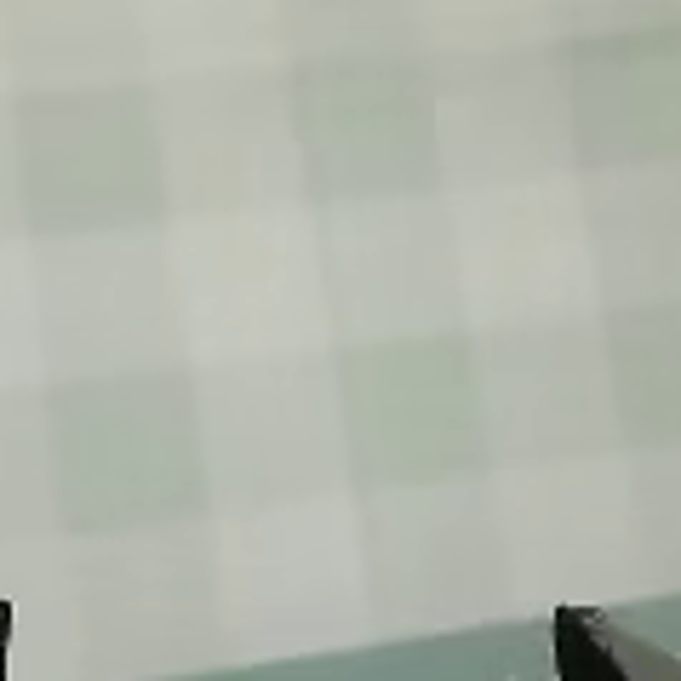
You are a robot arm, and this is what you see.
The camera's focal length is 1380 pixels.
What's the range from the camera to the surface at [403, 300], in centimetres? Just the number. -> 38.4
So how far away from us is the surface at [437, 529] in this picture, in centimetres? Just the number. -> 37.2
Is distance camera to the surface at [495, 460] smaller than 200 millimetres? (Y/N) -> N.
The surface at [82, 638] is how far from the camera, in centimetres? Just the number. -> 35.2
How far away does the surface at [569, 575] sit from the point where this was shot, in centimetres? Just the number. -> 37.4
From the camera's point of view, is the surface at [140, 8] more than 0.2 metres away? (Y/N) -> Y.
